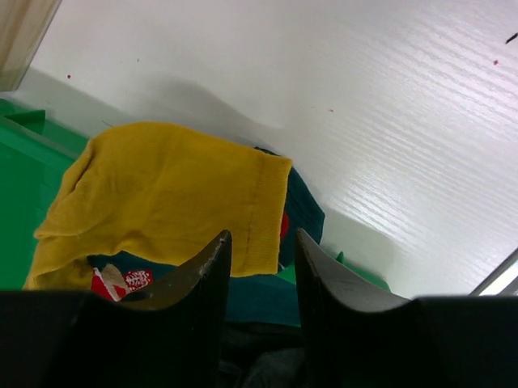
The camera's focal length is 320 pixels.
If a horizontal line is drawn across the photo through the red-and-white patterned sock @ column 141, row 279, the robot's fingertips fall above it.
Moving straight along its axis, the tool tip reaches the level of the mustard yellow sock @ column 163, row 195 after 1.3 inches.
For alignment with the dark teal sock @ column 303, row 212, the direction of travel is right.
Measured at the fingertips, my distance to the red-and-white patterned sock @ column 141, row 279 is 6.0 inches.
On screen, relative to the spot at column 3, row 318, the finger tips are higher.
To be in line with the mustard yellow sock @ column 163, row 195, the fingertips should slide 2.2 inches left.
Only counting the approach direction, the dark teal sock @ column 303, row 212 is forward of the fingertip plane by 1.5 inches.
